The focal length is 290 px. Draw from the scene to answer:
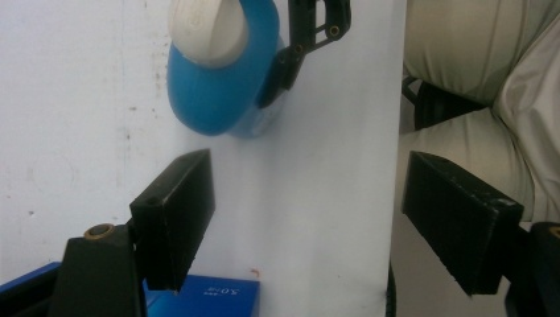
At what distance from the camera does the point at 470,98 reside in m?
0.482

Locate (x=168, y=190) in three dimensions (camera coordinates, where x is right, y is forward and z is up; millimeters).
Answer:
(-30, 78, -9)

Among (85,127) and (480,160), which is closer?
(85,127)

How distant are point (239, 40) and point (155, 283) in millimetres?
101

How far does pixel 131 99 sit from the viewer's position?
0.312 m

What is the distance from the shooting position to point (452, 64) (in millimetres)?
437

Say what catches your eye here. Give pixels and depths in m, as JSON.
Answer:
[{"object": "bottle", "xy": [222, 73], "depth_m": 0.136}]

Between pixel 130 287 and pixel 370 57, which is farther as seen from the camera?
pixel 370 57

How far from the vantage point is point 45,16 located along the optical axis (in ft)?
1.022

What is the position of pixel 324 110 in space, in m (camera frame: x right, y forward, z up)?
(0.048, 0.302, 0.050)

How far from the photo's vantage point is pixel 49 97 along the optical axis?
0.317 metres

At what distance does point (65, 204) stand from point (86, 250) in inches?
13.04

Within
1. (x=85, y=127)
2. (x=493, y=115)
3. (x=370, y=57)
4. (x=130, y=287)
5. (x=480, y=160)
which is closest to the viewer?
(x=130, y=287)

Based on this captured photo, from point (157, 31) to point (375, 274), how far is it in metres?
0.354

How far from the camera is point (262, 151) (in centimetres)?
30.8

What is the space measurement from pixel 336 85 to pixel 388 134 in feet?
0.249

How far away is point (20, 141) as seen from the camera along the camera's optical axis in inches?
12.71

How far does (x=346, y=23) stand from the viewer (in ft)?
0.498
